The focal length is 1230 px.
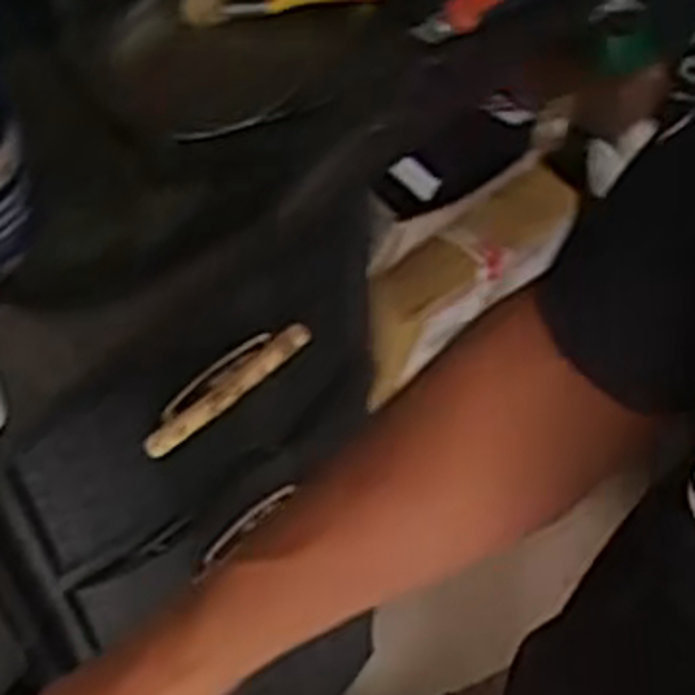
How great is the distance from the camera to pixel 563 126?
132.8 centimetres

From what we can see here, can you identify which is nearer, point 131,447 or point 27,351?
point 27,351

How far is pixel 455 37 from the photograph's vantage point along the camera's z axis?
0.875 m

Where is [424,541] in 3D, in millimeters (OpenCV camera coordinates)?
(31, 79, 506)

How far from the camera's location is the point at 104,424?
0.800 m

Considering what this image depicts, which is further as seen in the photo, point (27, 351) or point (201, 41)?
point (201, 41)

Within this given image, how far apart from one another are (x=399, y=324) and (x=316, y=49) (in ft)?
1.064

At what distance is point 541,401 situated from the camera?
1.614 ft

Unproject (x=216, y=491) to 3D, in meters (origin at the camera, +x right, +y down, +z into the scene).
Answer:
(-0.103, 0.113, 0.959)

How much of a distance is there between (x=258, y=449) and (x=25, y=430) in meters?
0.282

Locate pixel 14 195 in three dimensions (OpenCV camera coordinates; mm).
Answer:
(-197, -90, 715)

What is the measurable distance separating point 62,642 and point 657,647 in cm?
64.1

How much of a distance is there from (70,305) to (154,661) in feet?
1.023

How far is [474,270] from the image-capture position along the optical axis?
119.4cm

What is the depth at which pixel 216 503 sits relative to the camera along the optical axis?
3.174ft

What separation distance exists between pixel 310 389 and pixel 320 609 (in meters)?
0.477

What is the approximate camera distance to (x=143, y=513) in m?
0.908

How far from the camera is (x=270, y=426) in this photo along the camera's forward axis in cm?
96.4

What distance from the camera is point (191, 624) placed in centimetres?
49.5

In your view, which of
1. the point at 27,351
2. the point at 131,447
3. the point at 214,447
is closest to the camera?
the point at 27,351

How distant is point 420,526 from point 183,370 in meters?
0.359

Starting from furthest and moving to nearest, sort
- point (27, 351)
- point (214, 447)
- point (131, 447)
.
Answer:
point (214, 447), point (131, 447), point (27, 351)
